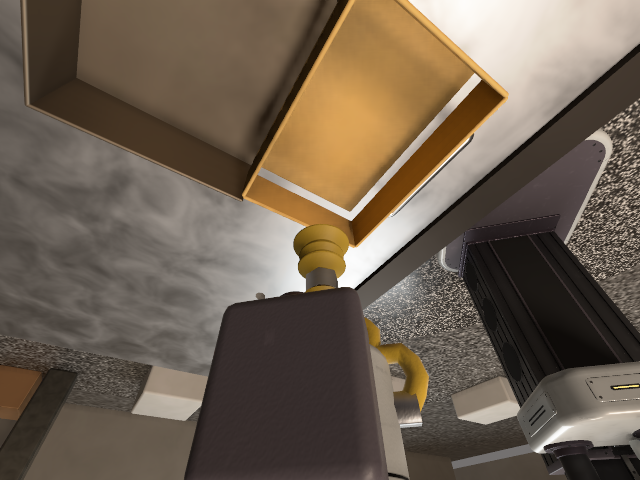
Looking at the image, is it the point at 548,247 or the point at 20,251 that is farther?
the point at 548,247

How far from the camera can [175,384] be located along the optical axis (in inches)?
89.95

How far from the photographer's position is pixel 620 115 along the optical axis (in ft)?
3.480

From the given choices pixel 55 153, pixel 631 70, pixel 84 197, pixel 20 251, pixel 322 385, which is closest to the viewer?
pixel 322 385

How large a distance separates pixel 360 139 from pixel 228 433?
0.233 m

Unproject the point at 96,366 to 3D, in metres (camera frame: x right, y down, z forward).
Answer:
(-1.778, 1.006, 2.411)

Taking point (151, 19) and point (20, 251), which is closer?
point (151, 19)

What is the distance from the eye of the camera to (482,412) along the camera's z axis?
105.86 inches

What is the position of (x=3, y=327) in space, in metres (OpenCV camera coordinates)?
(-0.484, 0.134, 0.464)

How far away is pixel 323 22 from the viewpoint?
7.81 inches

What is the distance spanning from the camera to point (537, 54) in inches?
8.54

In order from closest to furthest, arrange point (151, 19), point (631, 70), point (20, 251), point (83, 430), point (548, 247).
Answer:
point (151, 19) < point (631, 70) < point (20, 251) < point (548, 247) < point (83, 430)

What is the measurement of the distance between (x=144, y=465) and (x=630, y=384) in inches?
154.10

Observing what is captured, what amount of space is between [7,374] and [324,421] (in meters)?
3.474

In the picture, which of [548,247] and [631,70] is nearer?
[631,70]

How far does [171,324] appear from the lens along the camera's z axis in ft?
1.528

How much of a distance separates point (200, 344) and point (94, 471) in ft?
11.665

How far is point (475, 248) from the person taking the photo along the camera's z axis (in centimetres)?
110.2

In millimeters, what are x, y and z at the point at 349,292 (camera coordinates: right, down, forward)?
(6, 11, 65)

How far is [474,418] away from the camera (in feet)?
9.226

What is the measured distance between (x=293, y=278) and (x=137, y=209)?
0.626 ft

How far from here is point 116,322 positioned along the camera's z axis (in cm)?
45.9

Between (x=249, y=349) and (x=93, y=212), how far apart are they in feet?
1.102
